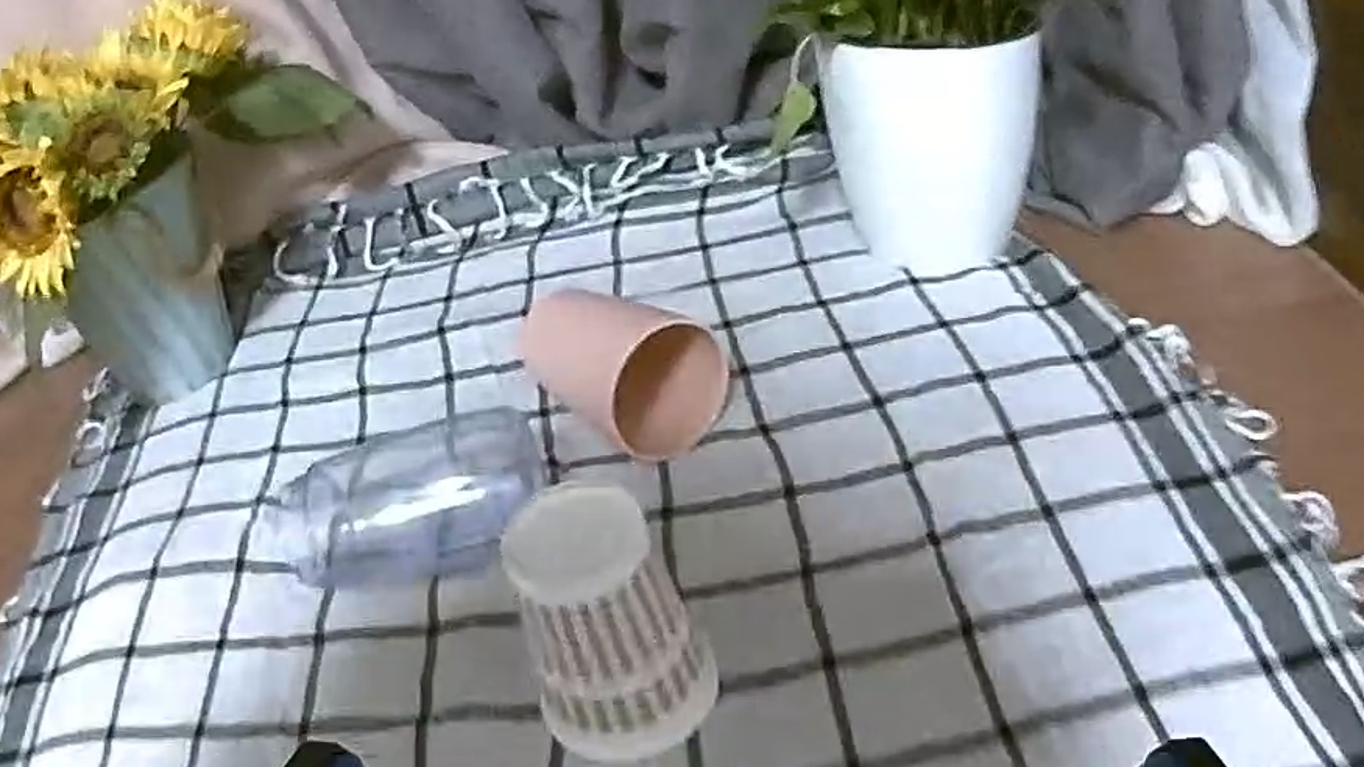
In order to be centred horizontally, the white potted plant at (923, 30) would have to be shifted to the left.
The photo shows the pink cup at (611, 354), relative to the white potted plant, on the left.
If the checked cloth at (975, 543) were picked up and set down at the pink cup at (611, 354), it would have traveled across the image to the left.
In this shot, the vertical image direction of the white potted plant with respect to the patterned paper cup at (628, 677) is up.
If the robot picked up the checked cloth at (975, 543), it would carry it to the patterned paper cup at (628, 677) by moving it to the left in the frame.
